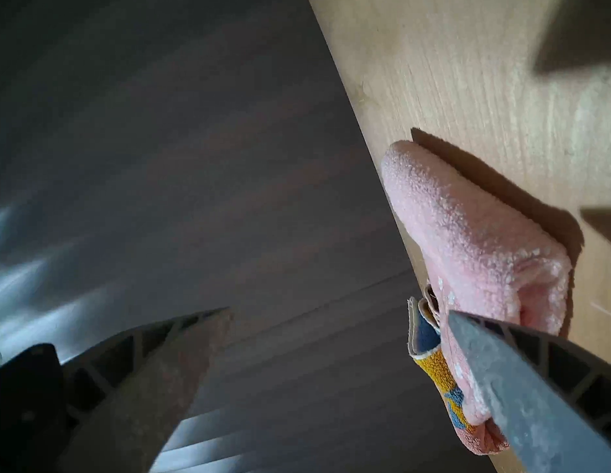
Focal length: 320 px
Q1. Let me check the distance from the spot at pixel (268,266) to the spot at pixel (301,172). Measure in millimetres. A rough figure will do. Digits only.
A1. 377

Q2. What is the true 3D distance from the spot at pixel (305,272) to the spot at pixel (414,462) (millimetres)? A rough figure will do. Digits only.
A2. 1743

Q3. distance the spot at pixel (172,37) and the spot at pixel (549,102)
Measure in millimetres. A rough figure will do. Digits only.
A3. 982

